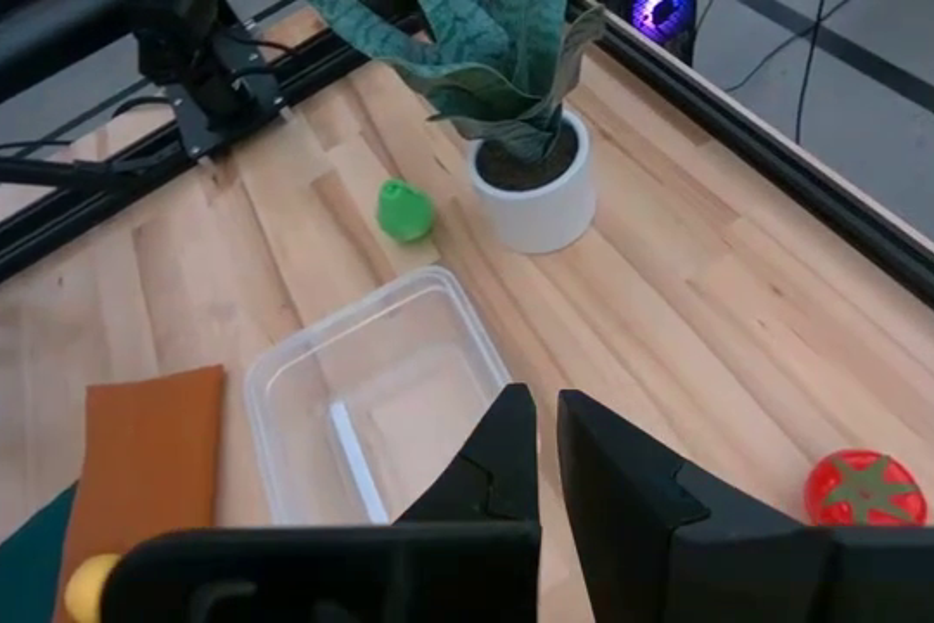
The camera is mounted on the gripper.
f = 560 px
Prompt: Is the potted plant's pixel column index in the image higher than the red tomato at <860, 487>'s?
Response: No

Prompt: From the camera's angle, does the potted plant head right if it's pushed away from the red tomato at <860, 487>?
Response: No

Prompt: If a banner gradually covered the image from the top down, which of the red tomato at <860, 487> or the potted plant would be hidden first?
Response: The potted plant

